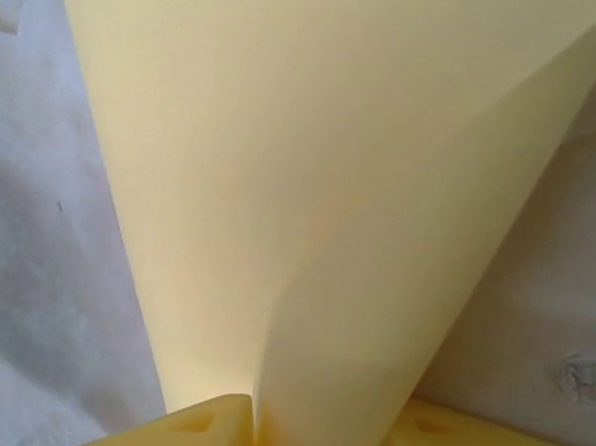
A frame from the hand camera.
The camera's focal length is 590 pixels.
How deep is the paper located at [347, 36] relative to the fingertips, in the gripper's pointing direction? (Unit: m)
0.010 metres.
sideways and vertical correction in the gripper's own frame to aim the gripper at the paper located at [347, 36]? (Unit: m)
0.004 metres right, 0.058 metres up.
